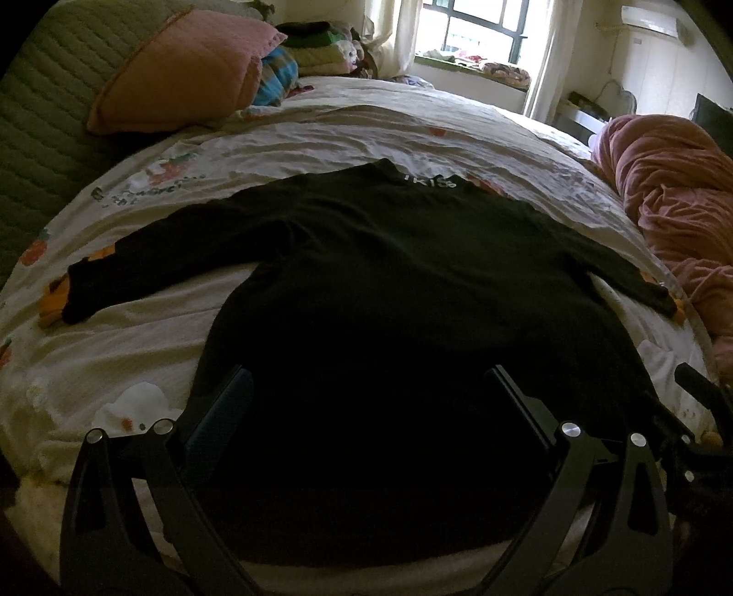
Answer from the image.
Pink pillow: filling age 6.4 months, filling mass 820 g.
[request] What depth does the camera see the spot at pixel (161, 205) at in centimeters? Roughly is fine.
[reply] 30 cm
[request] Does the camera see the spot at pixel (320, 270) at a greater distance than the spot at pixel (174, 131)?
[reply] No
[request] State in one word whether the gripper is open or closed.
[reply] Open
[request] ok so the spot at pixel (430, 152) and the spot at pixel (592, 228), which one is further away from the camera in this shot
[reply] The spot at pixel (430, 152)
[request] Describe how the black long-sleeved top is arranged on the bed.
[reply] Spread out flat
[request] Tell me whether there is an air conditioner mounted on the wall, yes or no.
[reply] Yes, a white air conditioner is mounted high on the wall.
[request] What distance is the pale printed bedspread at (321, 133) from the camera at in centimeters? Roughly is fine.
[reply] 52 cm
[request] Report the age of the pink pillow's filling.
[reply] 6.4 months
